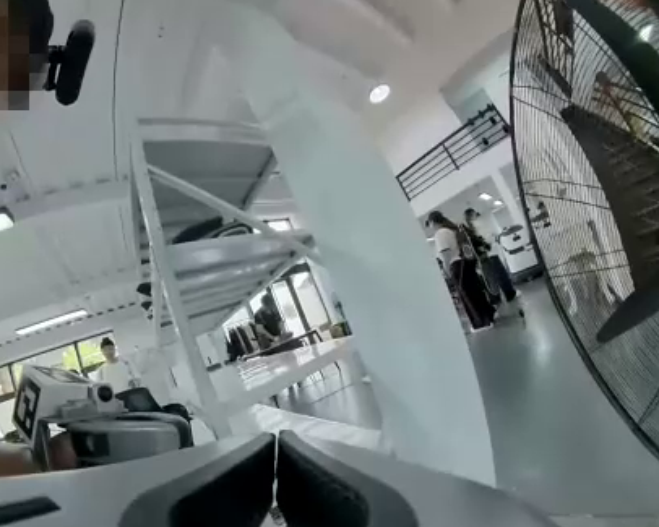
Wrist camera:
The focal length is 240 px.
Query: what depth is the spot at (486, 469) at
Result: 59.1 centimetres
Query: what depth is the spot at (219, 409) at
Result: 42.6 centimetres
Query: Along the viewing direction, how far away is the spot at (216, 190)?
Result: 107.8 centimetres
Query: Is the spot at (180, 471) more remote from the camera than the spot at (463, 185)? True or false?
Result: false
